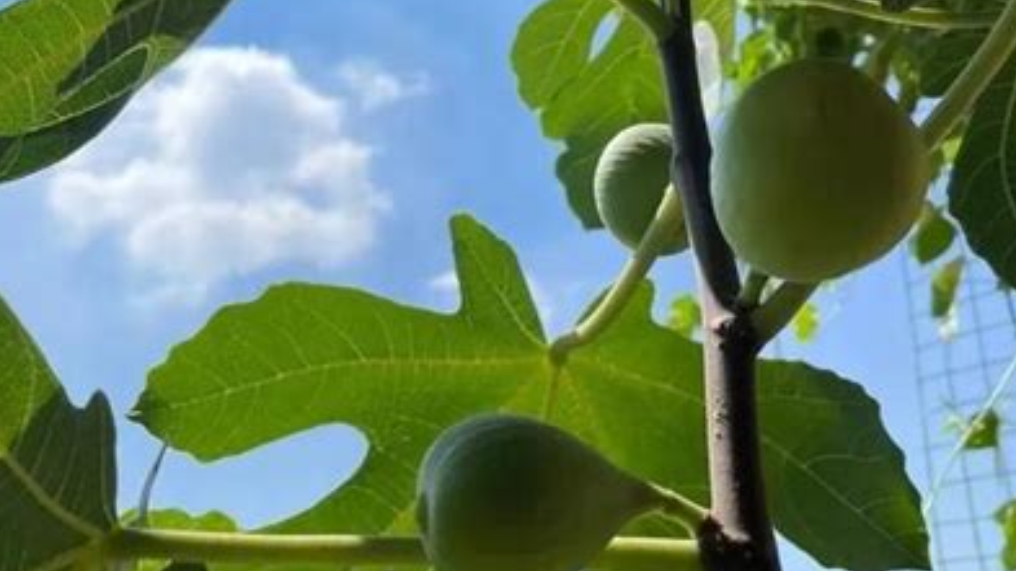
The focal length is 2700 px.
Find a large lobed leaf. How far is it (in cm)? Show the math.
Pixel: (588, 399)
Edge pixels: (169, 360), (921, 561)
Size in the image = √((921 - 169)² + (561 - 360)²) = 778 px
True size ≈ 19.5 cm
Depth = focal length × true size / size in the image = 2700 × 19.5 / 778 = 67.7 cm
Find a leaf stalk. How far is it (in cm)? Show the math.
Pixel: (383, 551)
Edge pixels: (109, 546), (699, 556)
Size in the image = √((699 - 109)² + (556 - 546)²) = 590 px
True size ≈ 12.3 cm
Depth = focal length × true size / size in the image = 2700 × 12.3 / 590 = 56.3 cm
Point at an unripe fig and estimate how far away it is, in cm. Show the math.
Pixel: (518, 507)
Edge pixels: (417, 515), (655, 494)
Size in the image = √((655 - 417)² + (515 - 494)²) = 239 px
True size ≈ 4.6 cm
Depth = focal length × true size / size in the image = 2700 × 4.6 / 239 = 52.0 cm
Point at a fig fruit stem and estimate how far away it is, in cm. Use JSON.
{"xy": [738, 468], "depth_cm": 52.7}
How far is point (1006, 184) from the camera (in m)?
0.694
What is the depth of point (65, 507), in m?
0.587
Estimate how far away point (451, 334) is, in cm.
68.0
